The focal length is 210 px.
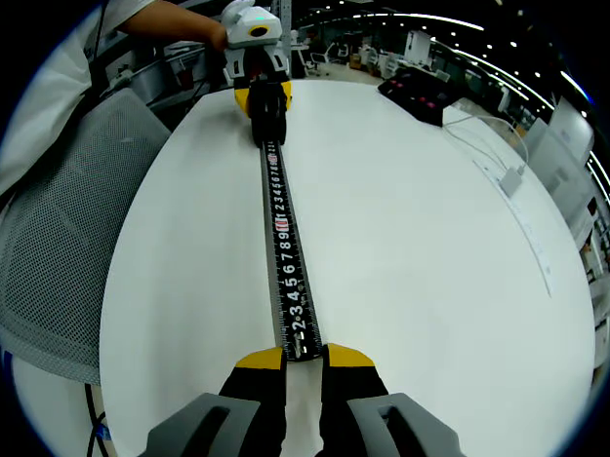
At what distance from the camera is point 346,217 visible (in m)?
0.178

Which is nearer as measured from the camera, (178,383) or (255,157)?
(178,383)

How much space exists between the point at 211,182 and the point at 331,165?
0.432ft

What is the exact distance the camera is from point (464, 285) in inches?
5.51

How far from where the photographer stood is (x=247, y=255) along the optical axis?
15.5cm

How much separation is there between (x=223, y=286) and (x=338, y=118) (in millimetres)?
295

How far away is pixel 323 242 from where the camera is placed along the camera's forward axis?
6.43 inches

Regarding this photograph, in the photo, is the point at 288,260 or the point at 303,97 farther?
the point at 303,97

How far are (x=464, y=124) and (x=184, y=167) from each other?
0.658 m

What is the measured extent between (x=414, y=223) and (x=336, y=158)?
113 mm

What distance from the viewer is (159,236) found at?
0.165m

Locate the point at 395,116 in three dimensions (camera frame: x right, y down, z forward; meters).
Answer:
(0.170, -0.216, 0.323)

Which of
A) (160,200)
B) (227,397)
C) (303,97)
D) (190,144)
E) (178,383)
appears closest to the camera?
(227,397)

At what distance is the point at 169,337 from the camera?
0.373ft

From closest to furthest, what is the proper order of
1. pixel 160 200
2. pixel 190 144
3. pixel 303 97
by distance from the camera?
pixel 160 200, pixel 190 144, pixel 303 97

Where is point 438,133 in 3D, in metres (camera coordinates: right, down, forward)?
(0.252, -0.187, 0.303)

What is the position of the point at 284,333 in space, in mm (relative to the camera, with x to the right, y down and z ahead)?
(-12, 61, 109)

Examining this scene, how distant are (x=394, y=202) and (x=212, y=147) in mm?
238

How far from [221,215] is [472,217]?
27.5cm

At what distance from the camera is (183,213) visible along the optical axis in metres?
0.180

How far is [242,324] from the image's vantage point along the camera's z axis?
12.5cm

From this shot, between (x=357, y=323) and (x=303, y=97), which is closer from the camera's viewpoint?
(x=357, y=323)

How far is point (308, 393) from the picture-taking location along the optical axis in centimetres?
9.9
